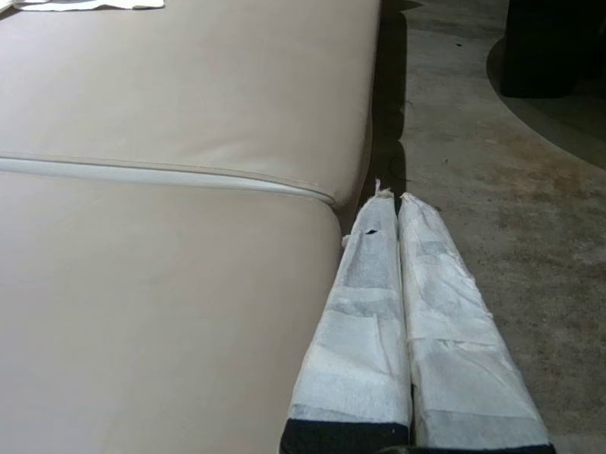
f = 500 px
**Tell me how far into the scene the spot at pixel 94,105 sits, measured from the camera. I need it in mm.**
581 millimeters or so.

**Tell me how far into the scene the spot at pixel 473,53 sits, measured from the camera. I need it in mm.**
1676 millimeters or so.

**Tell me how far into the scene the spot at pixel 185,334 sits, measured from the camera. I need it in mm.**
353 millimeters or so.

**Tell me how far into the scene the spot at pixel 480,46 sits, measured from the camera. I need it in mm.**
1718 millimeters or so.

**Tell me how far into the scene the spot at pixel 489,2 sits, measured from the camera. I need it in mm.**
2032 millimeters or so.

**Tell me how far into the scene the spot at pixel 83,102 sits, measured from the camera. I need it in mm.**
583 millimeters or so.

